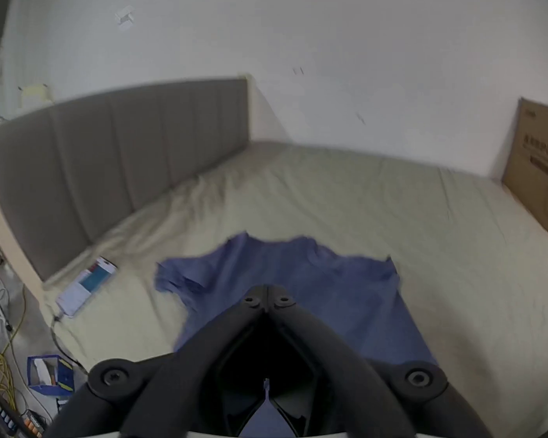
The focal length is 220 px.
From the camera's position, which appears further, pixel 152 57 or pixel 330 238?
pixel 152 57

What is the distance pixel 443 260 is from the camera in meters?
0.412

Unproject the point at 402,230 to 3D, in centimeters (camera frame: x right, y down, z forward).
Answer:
(32.4, 3.8, 50.6)

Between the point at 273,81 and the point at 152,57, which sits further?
the point at 152,57

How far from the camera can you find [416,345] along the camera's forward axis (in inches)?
10.50

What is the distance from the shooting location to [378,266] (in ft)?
1.279

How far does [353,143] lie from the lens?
1045mm

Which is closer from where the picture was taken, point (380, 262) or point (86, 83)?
point (380, 262)

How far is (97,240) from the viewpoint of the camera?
1.456ft

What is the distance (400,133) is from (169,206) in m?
1.066

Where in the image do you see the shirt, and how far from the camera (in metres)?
(303, 275), 0.394 metres

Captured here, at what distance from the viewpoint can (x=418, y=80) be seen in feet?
2.491

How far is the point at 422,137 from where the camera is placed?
902 mm

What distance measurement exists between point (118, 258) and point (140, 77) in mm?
1497

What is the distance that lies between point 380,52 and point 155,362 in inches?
46.92

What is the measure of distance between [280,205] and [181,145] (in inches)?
15.64

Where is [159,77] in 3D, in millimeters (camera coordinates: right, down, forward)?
(-778, -935, 1154)

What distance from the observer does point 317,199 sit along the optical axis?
637mm
